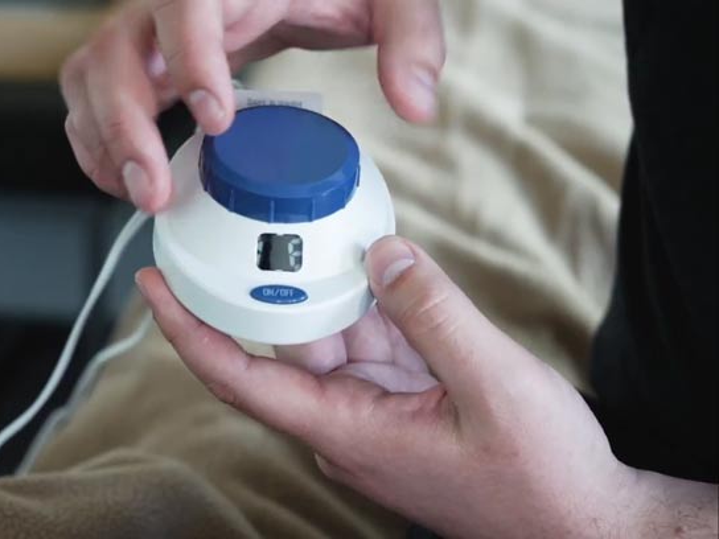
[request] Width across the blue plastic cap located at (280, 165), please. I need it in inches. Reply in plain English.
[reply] Probably around 2.4 in.
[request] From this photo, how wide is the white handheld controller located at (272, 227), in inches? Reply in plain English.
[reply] Around 3.6 in across.
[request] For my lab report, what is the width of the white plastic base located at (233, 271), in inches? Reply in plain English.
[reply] Roughly 3.2 in.
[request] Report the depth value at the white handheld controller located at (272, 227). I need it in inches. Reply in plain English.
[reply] I'd say 26.3 in.
